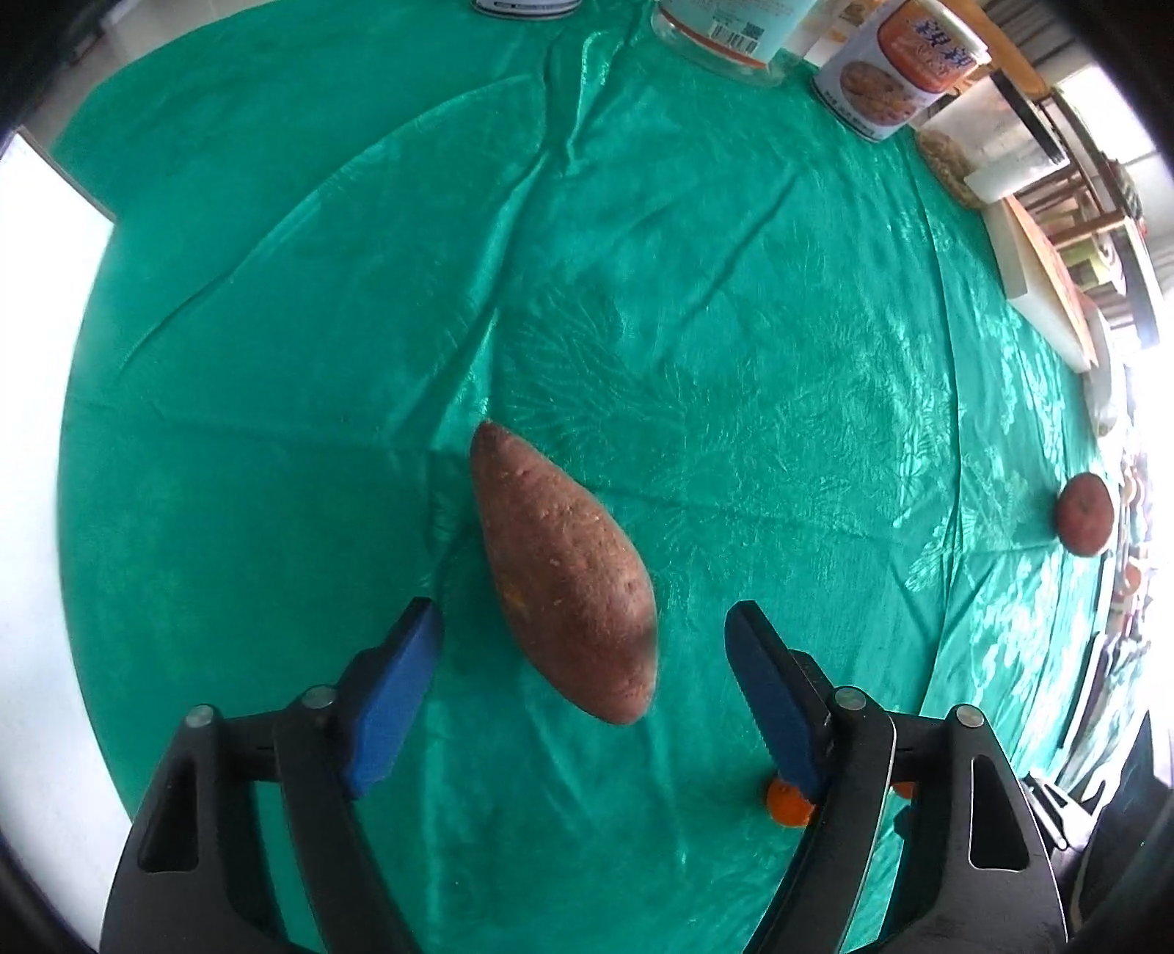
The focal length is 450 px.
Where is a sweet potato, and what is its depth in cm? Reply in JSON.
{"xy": [563, 580], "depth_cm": 10.1}
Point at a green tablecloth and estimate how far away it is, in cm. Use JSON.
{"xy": [734, 331], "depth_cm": 14.8}
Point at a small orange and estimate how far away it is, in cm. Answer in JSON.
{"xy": [788, 800], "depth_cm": 13.1}
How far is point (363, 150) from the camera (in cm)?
12.3
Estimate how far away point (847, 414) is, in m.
0.16
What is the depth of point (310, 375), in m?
0.12
